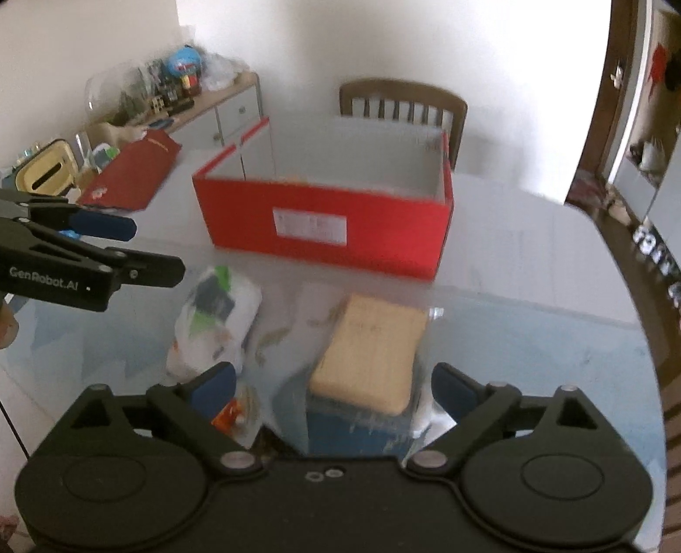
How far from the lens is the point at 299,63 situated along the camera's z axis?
1.014m

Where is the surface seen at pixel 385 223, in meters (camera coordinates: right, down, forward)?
(0.043, -0.051, 0.307)

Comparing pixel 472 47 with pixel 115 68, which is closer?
pixel 115 68

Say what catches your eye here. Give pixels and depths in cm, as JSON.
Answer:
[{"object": "red lid", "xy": [132, 176], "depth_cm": 50.8}, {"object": "red box", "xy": [329, 219], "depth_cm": 32.2}, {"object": "tan box", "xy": [372, 349], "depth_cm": 26.6}, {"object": "white bag", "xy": [215, 320], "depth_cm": 25.4}]

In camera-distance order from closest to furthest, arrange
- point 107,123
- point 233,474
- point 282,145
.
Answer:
point 233,474
point 282,145
point 107,123

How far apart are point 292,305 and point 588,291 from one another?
38.0cm

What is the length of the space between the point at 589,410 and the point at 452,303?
27.4 cm

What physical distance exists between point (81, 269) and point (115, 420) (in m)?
0.073

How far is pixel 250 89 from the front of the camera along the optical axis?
3.463 ft

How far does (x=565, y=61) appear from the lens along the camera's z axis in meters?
0.719

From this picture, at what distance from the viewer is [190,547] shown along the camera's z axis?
31mm

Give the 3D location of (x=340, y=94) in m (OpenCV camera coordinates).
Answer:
(0.001, -0.646, 1.029)

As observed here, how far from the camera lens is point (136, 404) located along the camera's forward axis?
0.233 feet

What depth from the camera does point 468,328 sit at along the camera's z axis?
310 mm

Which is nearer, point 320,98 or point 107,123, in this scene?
point 107,123

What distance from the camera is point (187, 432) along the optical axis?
0.061 meters

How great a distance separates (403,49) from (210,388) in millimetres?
1169

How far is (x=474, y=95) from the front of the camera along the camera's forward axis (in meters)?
0.942
